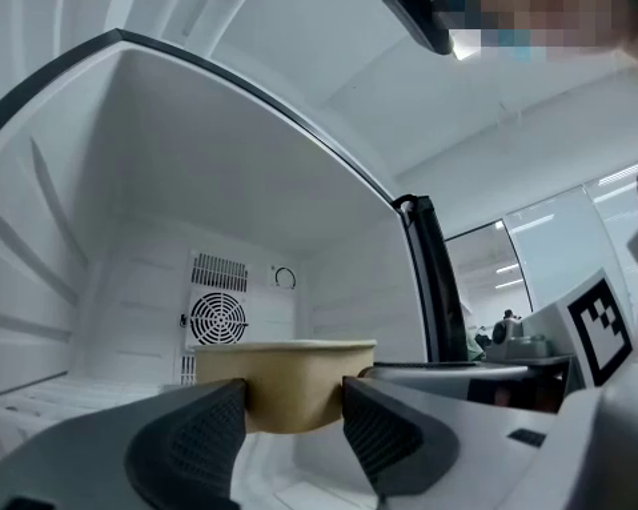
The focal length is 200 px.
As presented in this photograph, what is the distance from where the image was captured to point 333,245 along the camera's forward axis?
36.5 cm

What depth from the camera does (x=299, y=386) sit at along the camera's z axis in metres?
0.08

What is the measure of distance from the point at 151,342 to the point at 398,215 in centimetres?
38.8

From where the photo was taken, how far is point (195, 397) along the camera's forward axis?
2.06 inches

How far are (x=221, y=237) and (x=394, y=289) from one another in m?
0.28

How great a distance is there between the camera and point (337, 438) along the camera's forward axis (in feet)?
0.78

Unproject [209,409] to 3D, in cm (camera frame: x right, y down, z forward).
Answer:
(-3.7, 5.3, 5.0)

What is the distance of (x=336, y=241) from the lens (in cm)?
35.7

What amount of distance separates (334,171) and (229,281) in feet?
0.70

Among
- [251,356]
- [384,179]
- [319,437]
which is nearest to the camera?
[251,356]

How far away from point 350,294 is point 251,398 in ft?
0.84

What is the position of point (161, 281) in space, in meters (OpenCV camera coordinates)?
(-0.202, 0.029, 0.211)

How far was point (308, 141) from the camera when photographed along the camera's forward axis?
19.0 centimetres

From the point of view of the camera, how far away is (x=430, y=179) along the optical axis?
2579 mm

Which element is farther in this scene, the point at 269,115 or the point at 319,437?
the point at 319,437

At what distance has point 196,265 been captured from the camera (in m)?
0.25

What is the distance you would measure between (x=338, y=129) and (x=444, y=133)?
133.5 centimetres

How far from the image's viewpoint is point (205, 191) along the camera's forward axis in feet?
0.71

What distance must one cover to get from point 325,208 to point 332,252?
0.11 m

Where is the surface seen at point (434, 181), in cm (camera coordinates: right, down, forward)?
(154.9, -99.9, 253.2)

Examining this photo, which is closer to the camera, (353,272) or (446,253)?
(446,253)

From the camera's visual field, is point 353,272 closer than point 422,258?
No

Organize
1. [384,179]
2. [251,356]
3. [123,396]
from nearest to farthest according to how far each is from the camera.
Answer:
[251,356] < [123,396] < [384,179]
